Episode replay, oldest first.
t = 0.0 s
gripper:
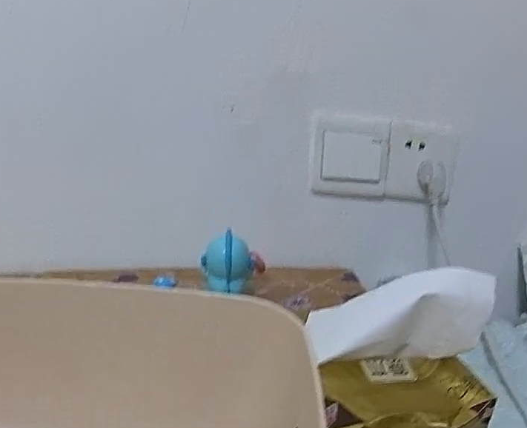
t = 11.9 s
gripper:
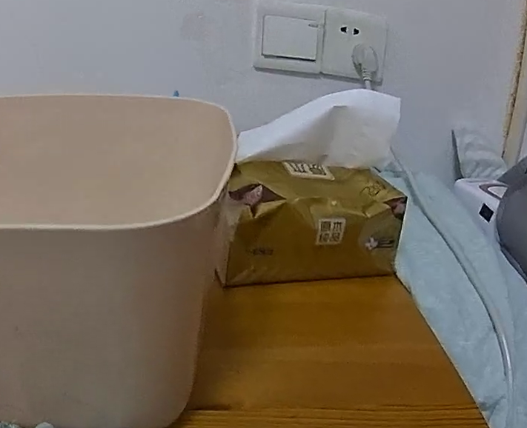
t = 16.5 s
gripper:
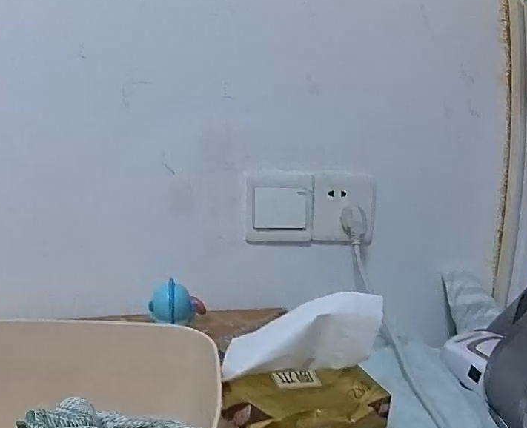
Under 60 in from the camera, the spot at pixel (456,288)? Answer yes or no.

yes

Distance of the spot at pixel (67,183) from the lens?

25.1 in

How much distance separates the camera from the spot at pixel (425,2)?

27.5 in

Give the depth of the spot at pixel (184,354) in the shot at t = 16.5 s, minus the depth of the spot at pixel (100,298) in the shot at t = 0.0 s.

2.5 in

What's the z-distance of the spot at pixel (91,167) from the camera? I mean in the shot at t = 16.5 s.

25.3 in

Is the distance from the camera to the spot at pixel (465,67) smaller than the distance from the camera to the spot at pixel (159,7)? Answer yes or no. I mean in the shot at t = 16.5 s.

no

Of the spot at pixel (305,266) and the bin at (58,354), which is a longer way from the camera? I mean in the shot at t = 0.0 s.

the spot at pixel (305,266)

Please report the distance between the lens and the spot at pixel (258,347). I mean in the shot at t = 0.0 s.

11.2 in

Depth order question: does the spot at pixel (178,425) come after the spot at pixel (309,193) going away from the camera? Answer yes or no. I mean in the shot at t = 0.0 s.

no

